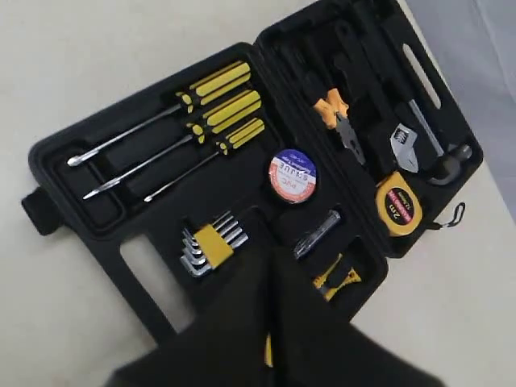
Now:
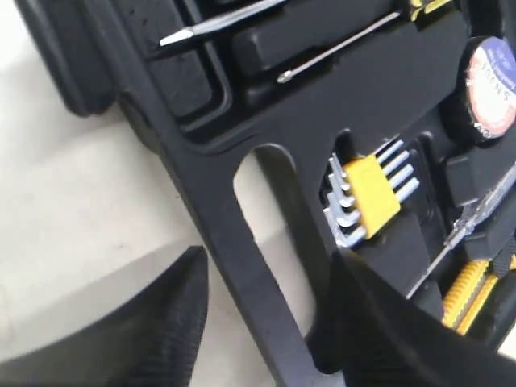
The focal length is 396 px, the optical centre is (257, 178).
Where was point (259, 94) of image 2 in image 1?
[138, 207]
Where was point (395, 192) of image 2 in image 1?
[229, 243]
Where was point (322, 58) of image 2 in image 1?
[168, 186]
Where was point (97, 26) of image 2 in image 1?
[54, 201]
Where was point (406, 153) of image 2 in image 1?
[236, 220]
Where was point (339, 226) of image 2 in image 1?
[193, 265]
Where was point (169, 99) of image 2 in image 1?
[95, 218]
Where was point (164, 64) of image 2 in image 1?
[91, 204]
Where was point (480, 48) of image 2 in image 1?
[275, 158]
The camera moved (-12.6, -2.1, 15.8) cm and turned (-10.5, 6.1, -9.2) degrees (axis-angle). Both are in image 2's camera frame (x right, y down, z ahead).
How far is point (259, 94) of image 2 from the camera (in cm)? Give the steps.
In image 1: (138, 207)
Lens distortion: small
With the camera's turn undone = (138, 207) rotated by (10.5, -6.1, 9.2) degrees = (92, 110)
Disparity in x = 92 − 259 = -167 px
Pixels from centre = 92 − 257 = -165 px
Depth = (focal length × move right − pixels from centre × move ahead) ÷ disparity = (396 × (-12.6) − (-165) × 15.8) ÷ (-167) = (-4989.6 − (-2607)) ÷ (-167) = -2382.6 ÷ (-167) = 14.3 cm
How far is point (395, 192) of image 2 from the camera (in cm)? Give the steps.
In image 1: (229, 243)
Lens distortion: small
With the camera's turn undone = (229, 243) rotated by (10.5, -6.1, 9.2) degrees = (183, 162)
Disparity in x = 183 − 395 = -212 px
Pixels from centre = 183 − 257 = -74 px
Depth = (focal length × move right − pixels from centre × move ahead) ÷ disparity = (396 × (-12.6) − (-74) × 15.8) ÷ (-212) = (-4989.6 − (-1169.2)) ÷ (-212) = -3820.4 ÷ (-212) = 18.0 cm
